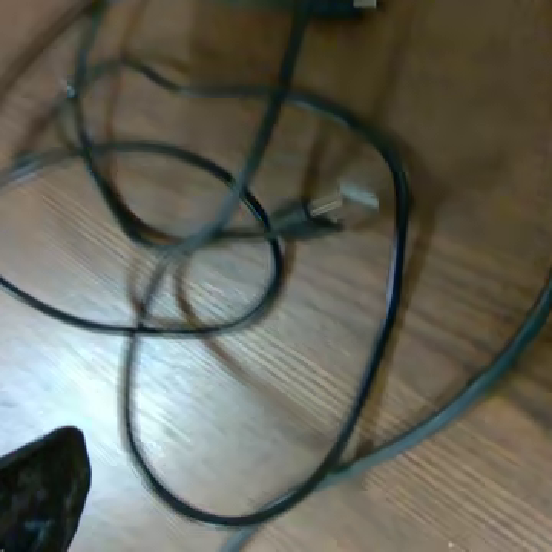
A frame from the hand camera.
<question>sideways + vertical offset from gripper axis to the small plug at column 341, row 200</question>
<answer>Move 2 mm right and 29 mm up.</answer>
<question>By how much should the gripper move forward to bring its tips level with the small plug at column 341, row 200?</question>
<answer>About 74 mm, forward only.</answer>
